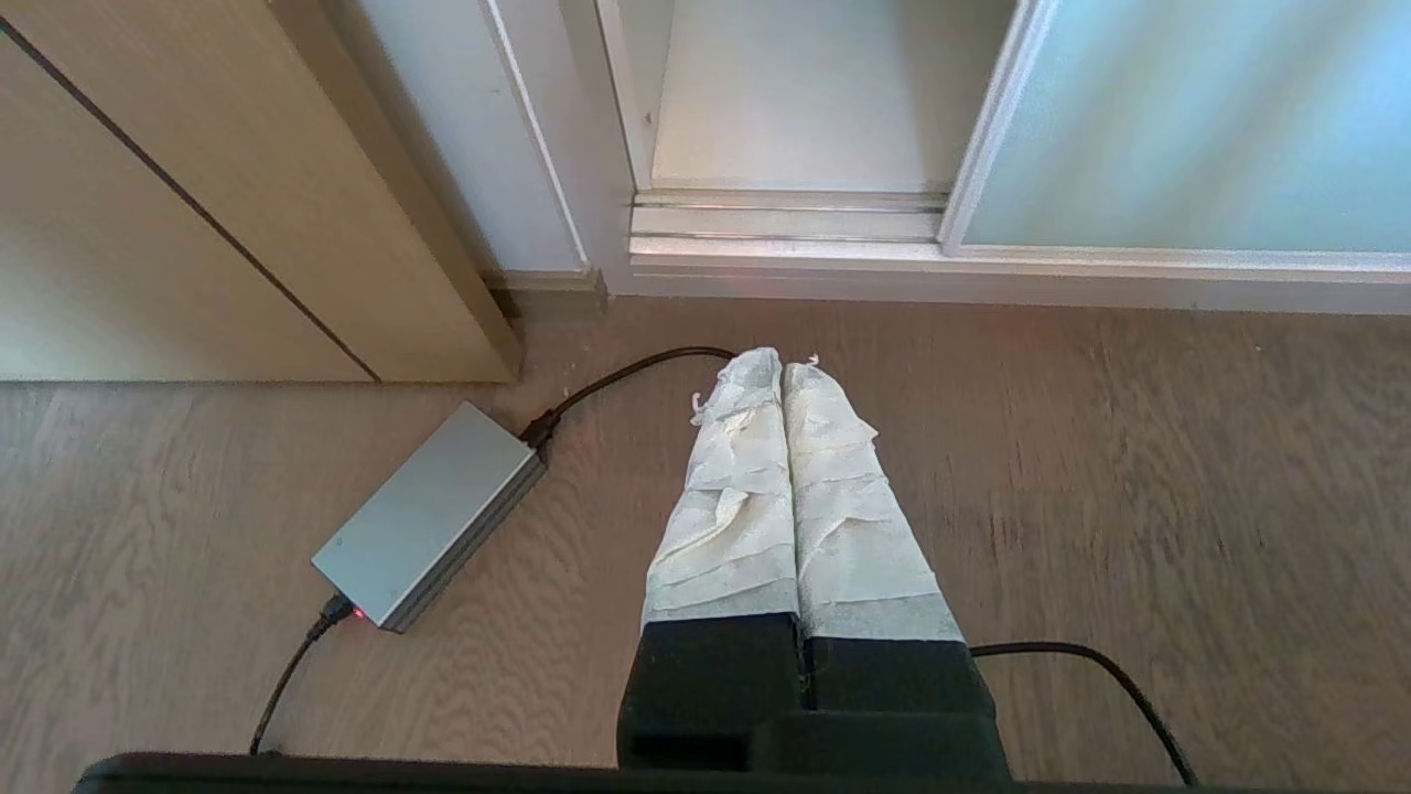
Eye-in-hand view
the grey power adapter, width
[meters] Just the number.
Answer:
0.110
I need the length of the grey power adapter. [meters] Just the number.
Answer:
0.211
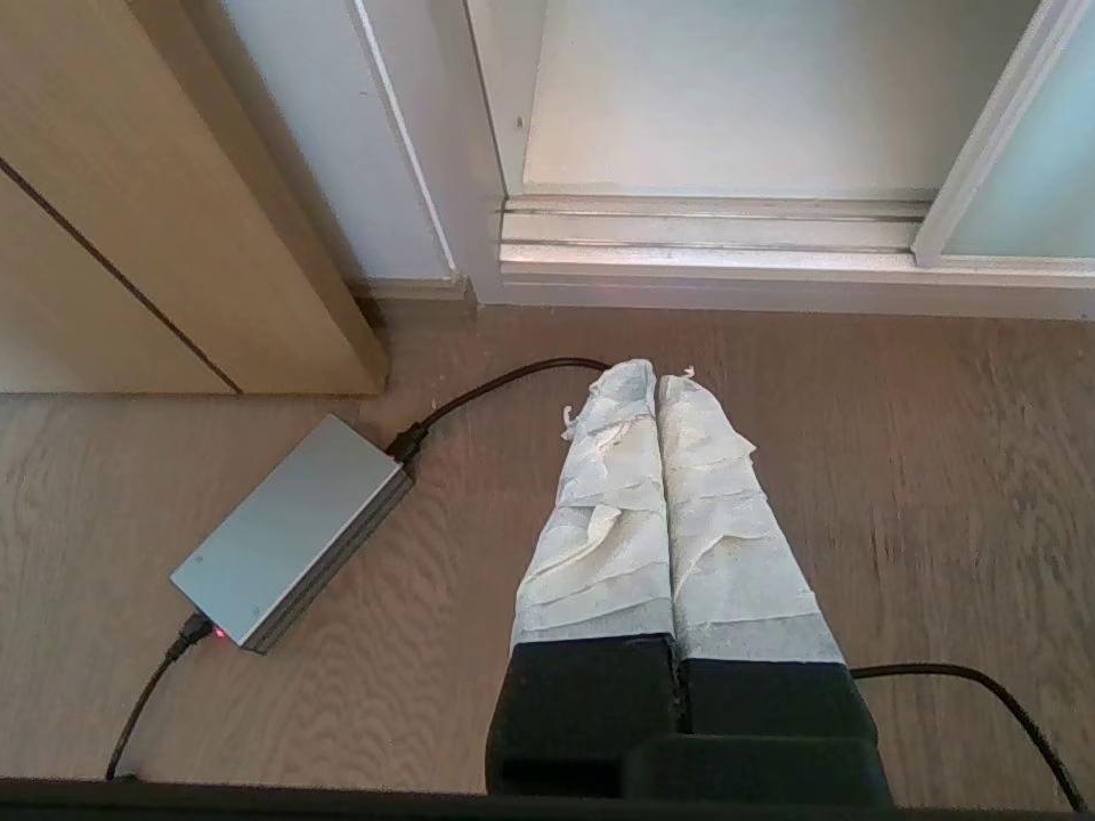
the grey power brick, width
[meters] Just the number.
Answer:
0.109
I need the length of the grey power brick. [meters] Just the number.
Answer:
0.211
